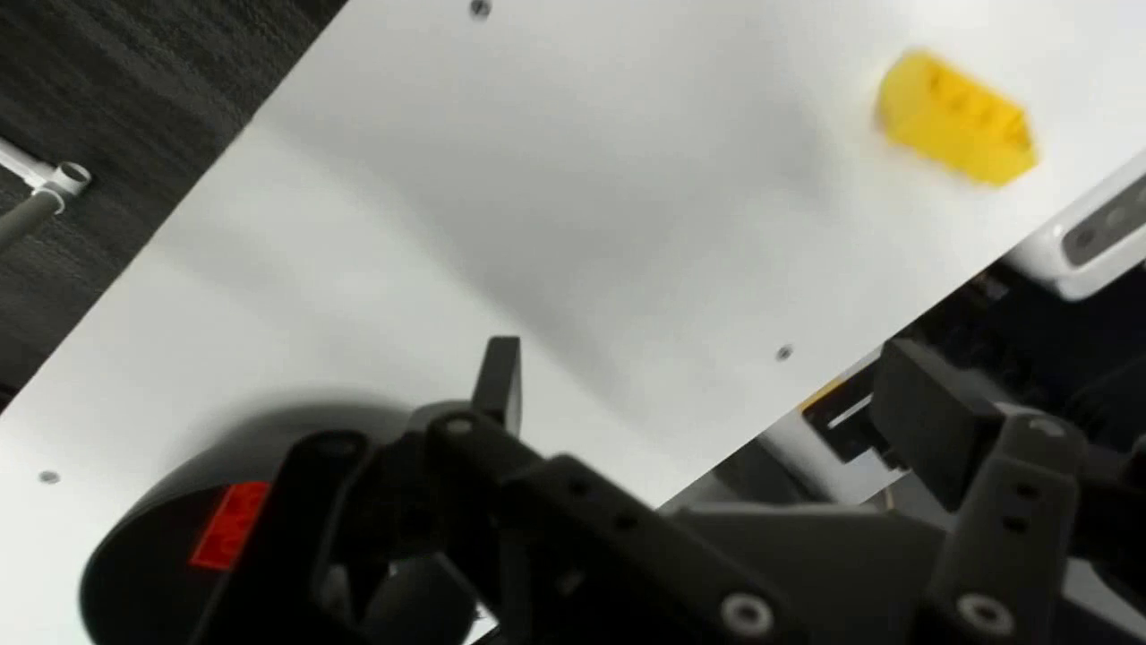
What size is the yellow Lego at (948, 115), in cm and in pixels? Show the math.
Actual size ≈ 7.2 cm
Edges: (882, 82), (1036, 159)
Size in pixels = √((1036 - 882)² + (159 - 82)²) = 172 px
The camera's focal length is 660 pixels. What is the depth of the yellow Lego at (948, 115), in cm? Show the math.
Distance = focal length × actual size / size in pixels = 660 × 7.2 / 172 = 27.6 cm
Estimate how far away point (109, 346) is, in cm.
29.2
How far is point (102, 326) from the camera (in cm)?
28.6
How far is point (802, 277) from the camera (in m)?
0.328
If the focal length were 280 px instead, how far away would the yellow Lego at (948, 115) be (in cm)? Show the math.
Distance = focal length × actual size / size in pixels = 280 × 7.2 / 172 = 11.7 cm
